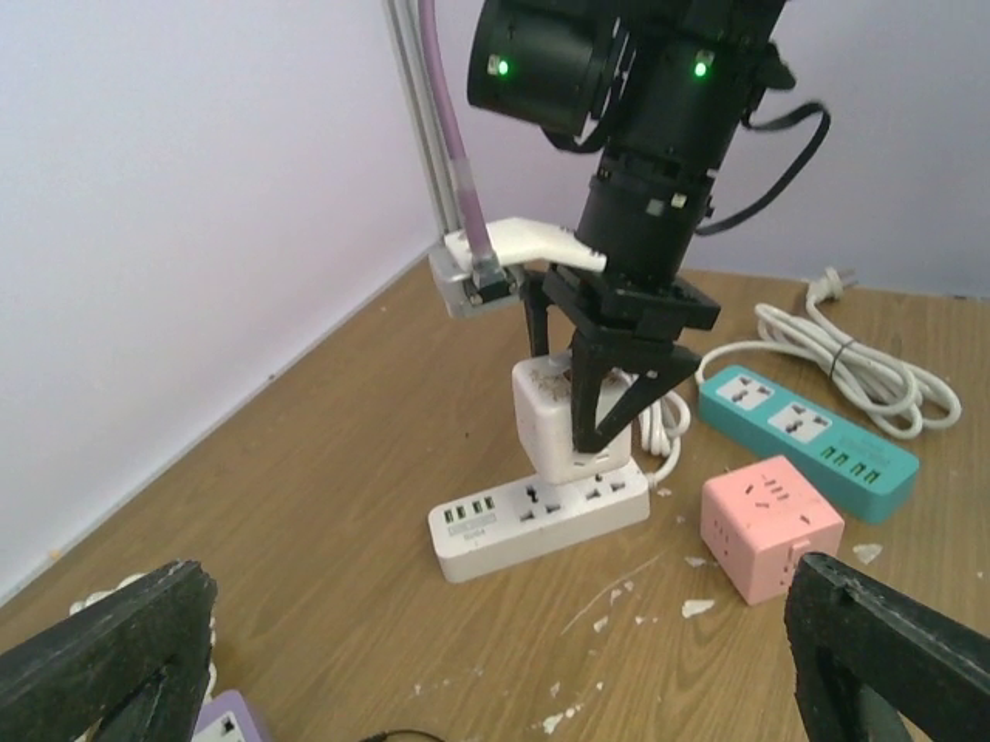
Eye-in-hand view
<question>If you had to point to where the teal power strip near 863,475 is, would you point right or left of centre?</question>
<answer>Right</answer>
<question>A scan reads the image's pixels row by row starting from the top. Which does it reach first, the white cube plug or the white power strip near 511,524?</question>
<answer>The white cube plug</answer>
<question>Would the pink cube socket be cut away before the middle if you cropped the photo bit by bit from its left side?</question>
<answer>No</answer>
<question>After a horizontal flip of the image, would the pink cube socket sit on the left side of the white cube plug?</question>
<answer>Yes</answer>
<question>Making a two-panel strip of the white power strip near 511,524 and the teal power strip near 863,475 arranged as they are in the photo, which panel goes on the left, the teal power strip near 863,475 or the white power strip near 511,524?</question>
<answer>The white power strip</answer>
